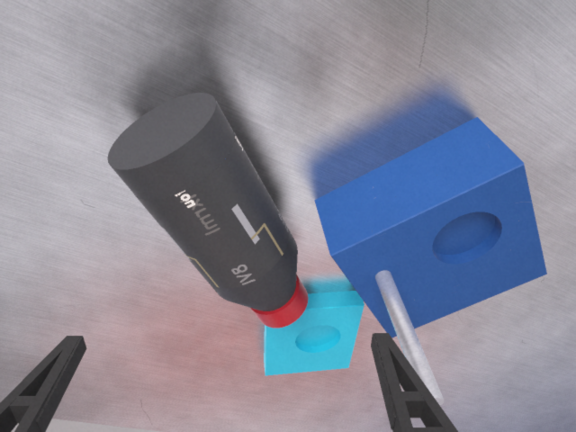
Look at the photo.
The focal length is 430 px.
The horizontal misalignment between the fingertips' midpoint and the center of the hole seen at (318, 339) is 119 mm.
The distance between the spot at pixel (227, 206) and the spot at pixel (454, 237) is 110 mm.
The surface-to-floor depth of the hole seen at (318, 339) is 5 mm.
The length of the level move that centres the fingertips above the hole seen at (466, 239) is 109 mm.
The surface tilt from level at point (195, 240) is 17°.
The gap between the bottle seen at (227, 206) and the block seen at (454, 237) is 15 mm.
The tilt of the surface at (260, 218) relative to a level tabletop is 54°.
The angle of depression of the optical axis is 50°.
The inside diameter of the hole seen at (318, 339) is 30 mm.
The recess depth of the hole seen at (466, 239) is 6 mm.
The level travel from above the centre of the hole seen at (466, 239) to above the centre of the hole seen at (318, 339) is 123 mm.
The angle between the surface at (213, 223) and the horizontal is 10°.
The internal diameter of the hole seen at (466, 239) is 32 mm.
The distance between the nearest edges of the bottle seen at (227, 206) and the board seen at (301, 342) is 17 mm.
